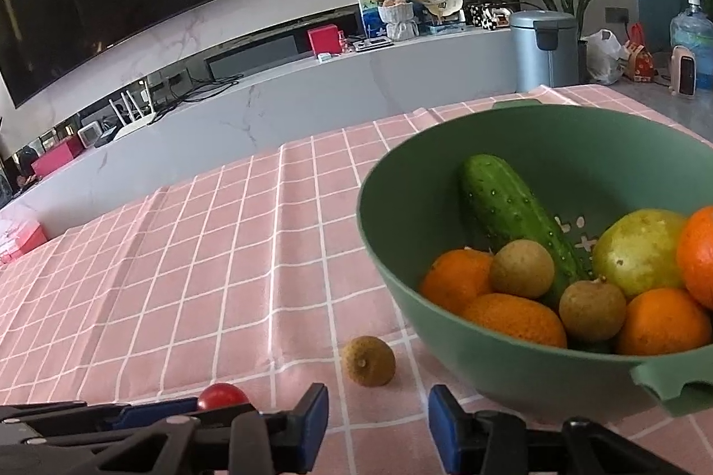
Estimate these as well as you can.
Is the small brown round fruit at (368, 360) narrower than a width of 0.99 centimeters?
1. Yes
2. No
2. No
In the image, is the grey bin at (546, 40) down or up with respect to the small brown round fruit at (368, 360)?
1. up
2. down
1. up
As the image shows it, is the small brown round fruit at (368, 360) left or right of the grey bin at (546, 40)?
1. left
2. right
1. left
